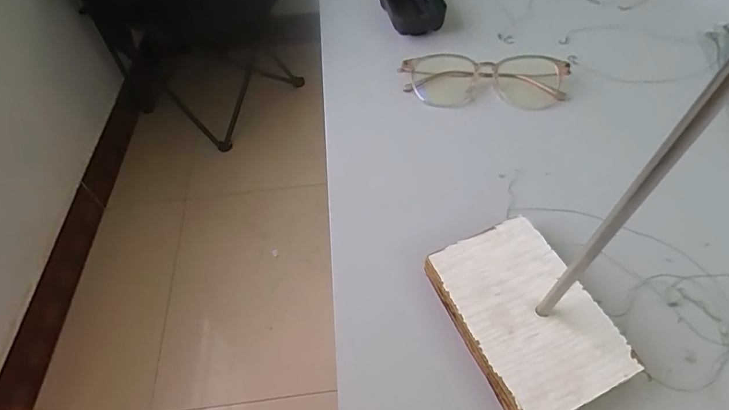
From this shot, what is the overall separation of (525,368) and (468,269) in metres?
0.057

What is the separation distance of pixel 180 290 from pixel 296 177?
429mm

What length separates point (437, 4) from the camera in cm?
40.3

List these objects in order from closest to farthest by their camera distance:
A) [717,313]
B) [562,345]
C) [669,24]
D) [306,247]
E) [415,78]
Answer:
[562,345] < [717,313] < [415,78] < [669,24] < [306,247]

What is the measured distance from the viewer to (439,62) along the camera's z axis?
0.353 meters

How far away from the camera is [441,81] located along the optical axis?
0.360m

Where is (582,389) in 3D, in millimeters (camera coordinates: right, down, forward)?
(102, 87, 203)

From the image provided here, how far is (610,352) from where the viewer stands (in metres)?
0.212

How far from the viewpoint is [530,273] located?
23.9cm

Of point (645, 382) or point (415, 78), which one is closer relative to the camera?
point (645, 382)

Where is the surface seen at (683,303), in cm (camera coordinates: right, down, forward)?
(18.1, 5.6, 24.5)

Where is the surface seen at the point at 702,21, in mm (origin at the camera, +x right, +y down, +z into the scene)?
(314, -170, 402)

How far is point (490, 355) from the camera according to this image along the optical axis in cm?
21.3

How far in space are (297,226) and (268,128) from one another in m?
0.495

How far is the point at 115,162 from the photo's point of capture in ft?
4.013

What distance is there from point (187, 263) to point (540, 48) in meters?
1.026

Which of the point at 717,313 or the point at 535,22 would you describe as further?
the point at 535,22

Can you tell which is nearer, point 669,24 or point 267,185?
point 669,24

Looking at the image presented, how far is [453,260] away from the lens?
245mm

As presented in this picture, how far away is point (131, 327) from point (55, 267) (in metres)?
0.235

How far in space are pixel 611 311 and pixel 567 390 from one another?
65mm

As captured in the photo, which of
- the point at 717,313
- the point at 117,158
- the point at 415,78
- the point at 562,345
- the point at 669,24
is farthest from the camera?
the point at 117,158

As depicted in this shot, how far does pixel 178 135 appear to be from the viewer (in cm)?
125.1
